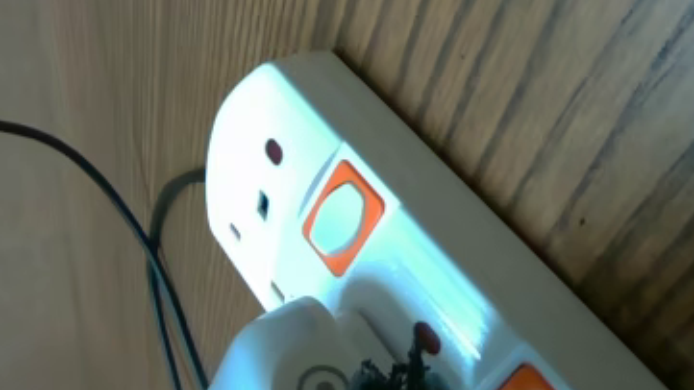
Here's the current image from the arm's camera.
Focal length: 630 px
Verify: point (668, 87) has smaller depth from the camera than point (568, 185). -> Yes
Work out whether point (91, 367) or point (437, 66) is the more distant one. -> point (91, 367)
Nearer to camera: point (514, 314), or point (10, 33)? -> point (514, 314)
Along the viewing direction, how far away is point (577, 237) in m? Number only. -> 0.11
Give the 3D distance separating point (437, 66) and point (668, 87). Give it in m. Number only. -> 0.05
